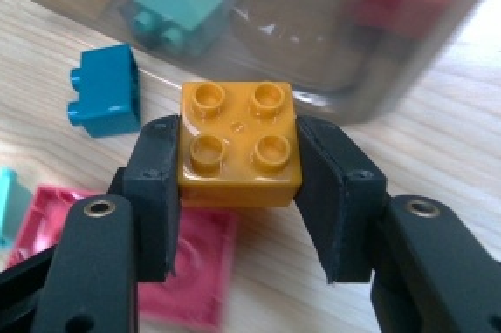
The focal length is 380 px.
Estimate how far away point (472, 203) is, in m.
0.117
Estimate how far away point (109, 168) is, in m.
0.137
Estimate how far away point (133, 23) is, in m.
0.154
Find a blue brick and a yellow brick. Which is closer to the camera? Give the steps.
Blue brick: pixel (105, 110), depth: about 13.2 cm
Yellow brick: pixel (236, 156), depth: about 8.5 cm
Compare the depths: 8.5 < 13.2
Closer to the camera: yellow brick
